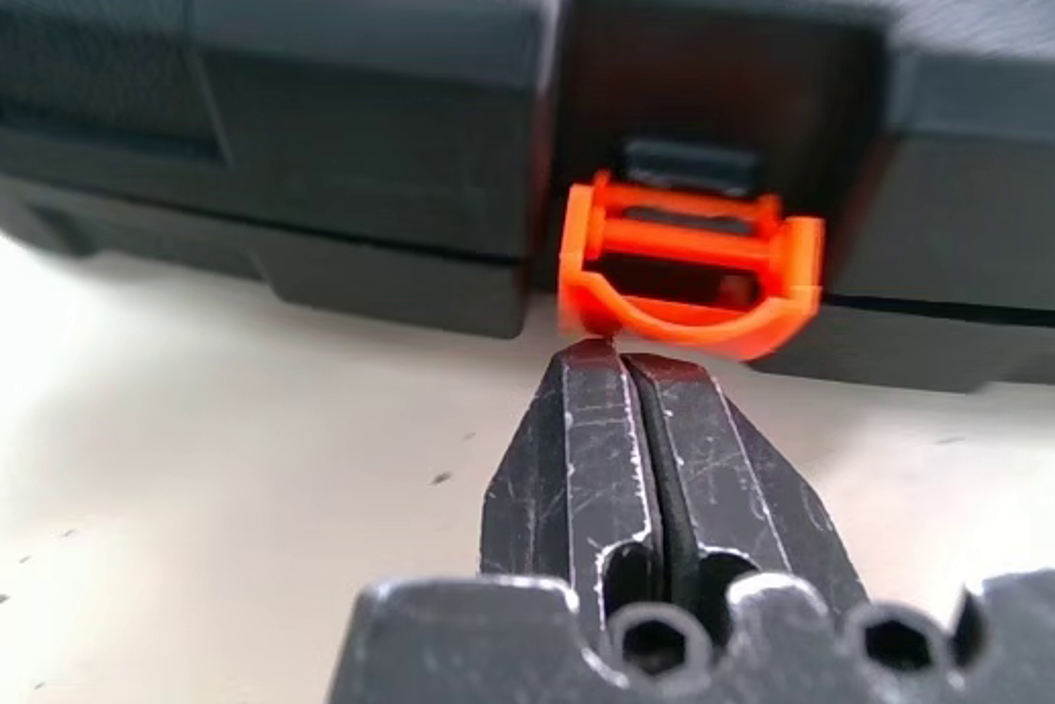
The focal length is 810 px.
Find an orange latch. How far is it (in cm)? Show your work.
Pixel: (694, 260)
Edges: (559, 250), (822, 288)
Span in pixels = √((822 - 559)² + (288 - 250)²) = 266 px
Actual span ≈ 2.9 cm
Depth = focal length × actual span / span in pixels = 810 × 2.9 / 266 = 8.8 cm
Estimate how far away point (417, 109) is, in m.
0.083
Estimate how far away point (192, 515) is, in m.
0.114
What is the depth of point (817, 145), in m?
0.090
